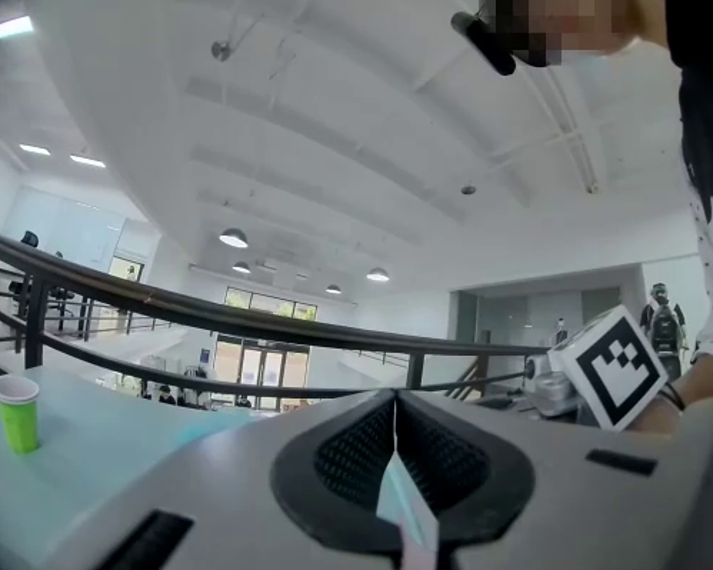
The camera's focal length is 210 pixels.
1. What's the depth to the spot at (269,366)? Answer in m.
7.732 meters
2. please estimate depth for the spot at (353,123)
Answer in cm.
276.3 centimeters
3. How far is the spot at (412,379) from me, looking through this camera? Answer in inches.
34.7 inches
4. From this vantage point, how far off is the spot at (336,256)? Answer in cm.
679.1 centimeters
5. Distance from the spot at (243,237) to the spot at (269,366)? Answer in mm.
5685 millimeters
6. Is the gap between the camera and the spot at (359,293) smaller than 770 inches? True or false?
true
